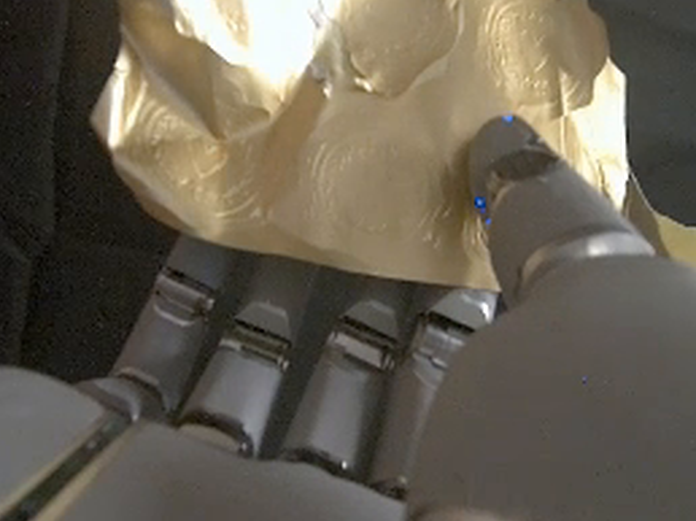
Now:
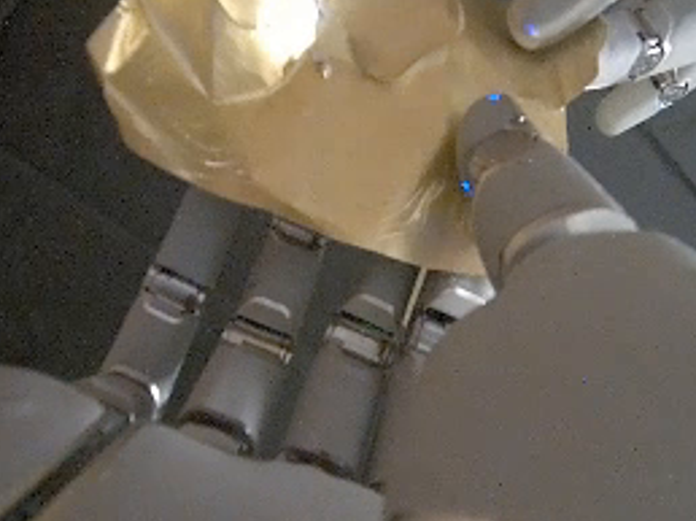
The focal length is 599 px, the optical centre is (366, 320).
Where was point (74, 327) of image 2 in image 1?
hidden
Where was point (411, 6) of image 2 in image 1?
moved
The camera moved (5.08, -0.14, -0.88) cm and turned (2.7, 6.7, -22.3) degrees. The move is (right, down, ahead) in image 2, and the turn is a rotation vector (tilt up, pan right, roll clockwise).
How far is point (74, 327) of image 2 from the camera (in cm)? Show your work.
In image 1: hidden, so can't triangulate
Depth by eye ≈ 57.3 cm
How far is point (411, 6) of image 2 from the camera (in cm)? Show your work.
In image 1: it moved, so can't triangulate
Depth by eye ≈ 13.5 cm
